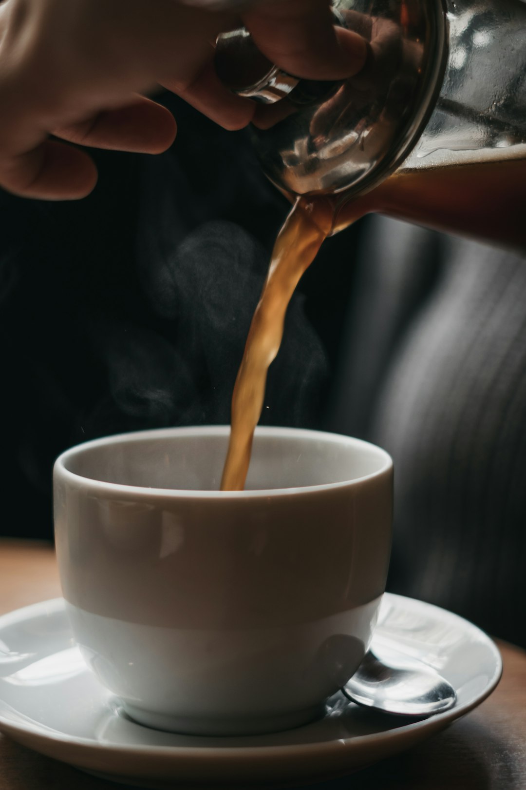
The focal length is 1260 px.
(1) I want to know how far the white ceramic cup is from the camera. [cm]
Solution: 32.5 cm
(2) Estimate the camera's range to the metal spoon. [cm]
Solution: 36.2 cm
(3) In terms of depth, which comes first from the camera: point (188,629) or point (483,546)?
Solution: point (188,629)
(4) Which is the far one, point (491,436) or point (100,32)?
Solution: point (491,436)
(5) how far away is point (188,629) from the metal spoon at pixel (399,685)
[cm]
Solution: 7.1 cm
